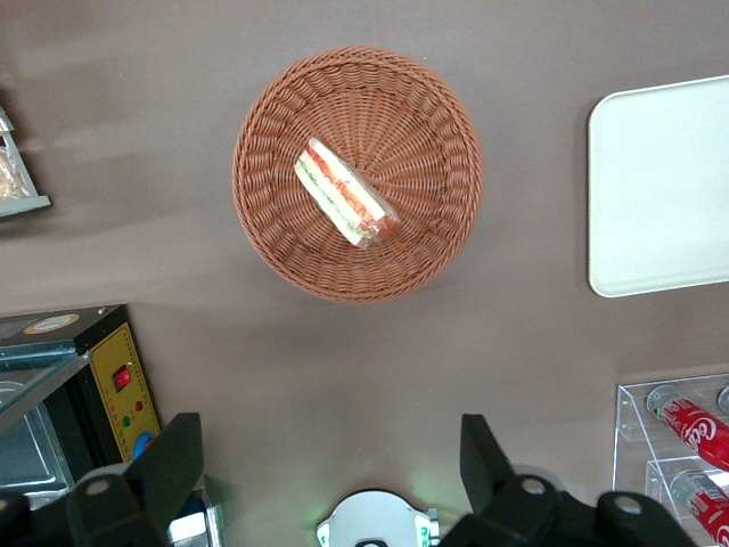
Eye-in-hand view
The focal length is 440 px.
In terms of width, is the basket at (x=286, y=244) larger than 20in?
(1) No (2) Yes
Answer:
(1)
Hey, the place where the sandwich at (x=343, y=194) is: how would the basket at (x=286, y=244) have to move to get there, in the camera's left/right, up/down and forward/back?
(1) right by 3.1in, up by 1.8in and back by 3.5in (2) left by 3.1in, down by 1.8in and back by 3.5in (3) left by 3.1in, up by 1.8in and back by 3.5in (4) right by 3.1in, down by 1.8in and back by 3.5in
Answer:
(1)
